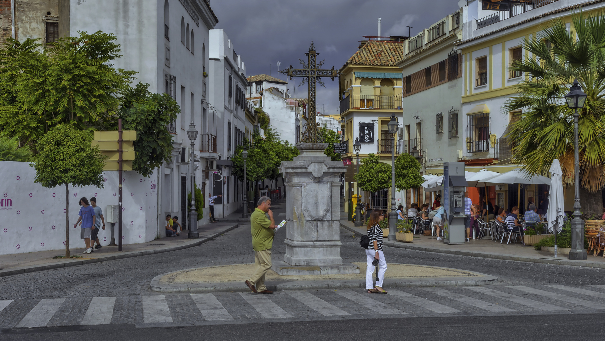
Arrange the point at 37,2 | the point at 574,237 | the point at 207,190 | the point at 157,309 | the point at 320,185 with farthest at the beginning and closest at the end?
1. the point at 207,190
2. the point at 37,2
3. the point at 574,237
4. the point at 320,185
5. the point at 157,309

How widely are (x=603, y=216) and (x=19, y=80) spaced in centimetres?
1916

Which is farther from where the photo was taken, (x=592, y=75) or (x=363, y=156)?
(x=363, y=156)

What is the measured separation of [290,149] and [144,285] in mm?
59953

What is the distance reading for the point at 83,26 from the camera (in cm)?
2312

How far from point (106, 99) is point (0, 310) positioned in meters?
12.7

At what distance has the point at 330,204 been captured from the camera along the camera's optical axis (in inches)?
487

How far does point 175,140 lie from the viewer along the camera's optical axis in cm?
2647

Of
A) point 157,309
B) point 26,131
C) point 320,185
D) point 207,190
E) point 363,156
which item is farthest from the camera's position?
point 363,156

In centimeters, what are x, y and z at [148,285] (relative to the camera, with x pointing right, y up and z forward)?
(-297, -221, 1124)

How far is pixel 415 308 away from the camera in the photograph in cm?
880

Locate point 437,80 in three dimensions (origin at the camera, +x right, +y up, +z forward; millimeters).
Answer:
(7810, 5179, 33812)

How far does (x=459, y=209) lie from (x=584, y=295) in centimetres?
1019

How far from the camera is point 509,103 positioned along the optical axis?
61.5ft

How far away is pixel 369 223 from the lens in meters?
10.5

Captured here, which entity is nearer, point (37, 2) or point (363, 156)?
point (37, 2)

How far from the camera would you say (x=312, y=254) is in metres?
12.4

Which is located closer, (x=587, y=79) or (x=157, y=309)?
(x=157, y=309)

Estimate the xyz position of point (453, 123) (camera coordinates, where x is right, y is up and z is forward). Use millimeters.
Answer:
(8152, 2547, 31531)

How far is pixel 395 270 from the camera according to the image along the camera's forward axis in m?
12.6

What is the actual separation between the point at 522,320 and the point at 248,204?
4294 cm

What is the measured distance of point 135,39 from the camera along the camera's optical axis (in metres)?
23.1

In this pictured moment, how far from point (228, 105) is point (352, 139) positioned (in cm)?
994
